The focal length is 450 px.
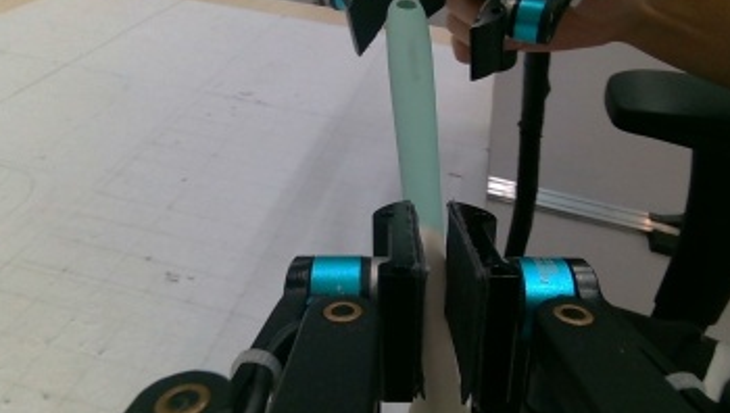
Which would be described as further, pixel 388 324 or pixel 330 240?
pixel 330 240

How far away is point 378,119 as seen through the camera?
381mm

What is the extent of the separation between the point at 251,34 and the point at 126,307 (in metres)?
0.350

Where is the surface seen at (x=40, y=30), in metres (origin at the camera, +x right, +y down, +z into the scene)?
(-0.319, -0.173, 0.463)

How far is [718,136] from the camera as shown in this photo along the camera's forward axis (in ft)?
1.027

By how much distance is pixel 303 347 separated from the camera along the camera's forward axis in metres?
0.060

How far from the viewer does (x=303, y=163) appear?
1.077 feet

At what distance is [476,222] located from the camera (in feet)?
0.302

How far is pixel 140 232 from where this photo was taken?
0.885ft

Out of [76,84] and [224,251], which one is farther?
[76,84]

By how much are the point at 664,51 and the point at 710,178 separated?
4.76 inches

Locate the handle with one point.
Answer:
(416,103)

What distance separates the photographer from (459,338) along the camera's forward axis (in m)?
0.085

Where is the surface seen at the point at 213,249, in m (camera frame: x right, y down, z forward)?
(-0.086, 0.025, 0.263)

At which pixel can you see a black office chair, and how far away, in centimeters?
[716,147], 31.8 centimeters

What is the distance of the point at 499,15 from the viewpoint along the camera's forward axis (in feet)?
0.523

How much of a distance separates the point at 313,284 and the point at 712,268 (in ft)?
1.471

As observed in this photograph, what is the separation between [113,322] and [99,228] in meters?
0.070

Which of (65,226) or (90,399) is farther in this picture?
(65,226)
